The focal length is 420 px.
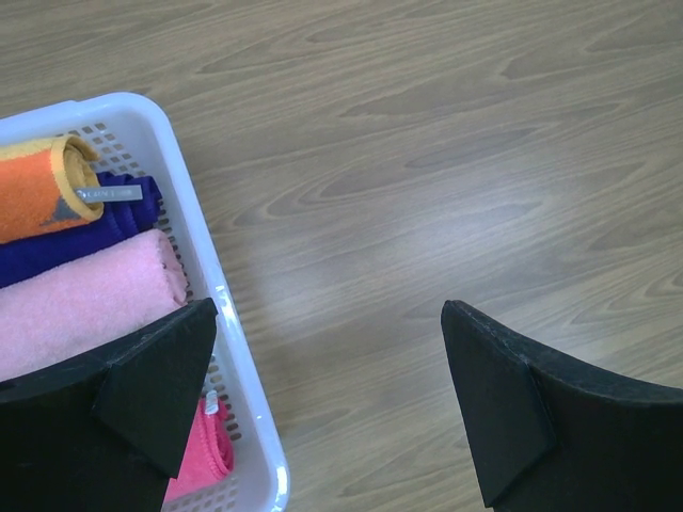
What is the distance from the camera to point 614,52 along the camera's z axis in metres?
0.48

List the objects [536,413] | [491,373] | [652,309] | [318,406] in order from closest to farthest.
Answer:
1. [536,413]
2. [491,373]
3. [318,406]
4. [652,309]

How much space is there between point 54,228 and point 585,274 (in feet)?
1.62

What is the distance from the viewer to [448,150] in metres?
0.45

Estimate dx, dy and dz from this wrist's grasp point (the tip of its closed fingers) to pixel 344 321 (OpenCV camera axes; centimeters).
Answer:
(0.5, 4.3, 26.6)

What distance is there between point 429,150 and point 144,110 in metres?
0.28

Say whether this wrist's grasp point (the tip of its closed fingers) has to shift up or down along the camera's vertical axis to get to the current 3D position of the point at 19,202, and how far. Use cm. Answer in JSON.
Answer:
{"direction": "up", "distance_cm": 5.9}

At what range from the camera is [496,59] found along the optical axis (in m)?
0.46

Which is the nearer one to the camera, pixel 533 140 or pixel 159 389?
pixel 159 389

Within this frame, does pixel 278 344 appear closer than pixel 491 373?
No

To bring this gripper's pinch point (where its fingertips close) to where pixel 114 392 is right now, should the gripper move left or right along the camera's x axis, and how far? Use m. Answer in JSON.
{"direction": "left", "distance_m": 0.042}

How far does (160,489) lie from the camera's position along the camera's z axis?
108mm

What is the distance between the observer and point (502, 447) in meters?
0.10

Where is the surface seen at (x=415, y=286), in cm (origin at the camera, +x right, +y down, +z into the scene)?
(7.2, 2.5, 42.5)

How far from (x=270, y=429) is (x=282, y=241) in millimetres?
187

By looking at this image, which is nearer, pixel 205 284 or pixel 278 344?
pixel 205 284

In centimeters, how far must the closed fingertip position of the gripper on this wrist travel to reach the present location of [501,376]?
6.8

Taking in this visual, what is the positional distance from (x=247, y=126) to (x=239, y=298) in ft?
0.58

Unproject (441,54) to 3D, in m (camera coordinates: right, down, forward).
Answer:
(0.107, -0.229, 0.459)

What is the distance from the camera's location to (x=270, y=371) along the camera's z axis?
40.4 cm

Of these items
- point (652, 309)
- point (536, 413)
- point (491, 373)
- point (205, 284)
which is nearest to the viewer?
point (536, 413)

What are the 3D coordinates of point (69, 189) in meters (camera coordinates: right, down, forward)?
(-0.197, -0.052, 0.297)

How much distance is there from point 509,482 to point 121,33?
1.721 ft

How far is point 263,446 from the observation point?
29.6cm

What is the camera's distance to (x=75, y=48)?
1.407 feet

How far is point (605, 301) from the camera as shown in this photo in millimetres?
439

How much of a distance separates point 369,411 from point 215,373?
0.15 metres
